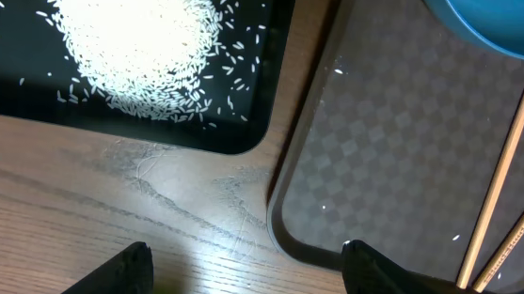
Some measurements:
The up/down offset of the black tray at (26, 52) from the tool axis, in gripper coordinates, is 4.0 centimeters up.
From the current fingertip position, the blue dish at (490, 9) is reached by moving 19.3 centimeters right, 6.7 centimeters up and 19.1 centimeters forward.
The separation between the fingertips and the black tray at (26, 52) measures 22.6 centimeters.
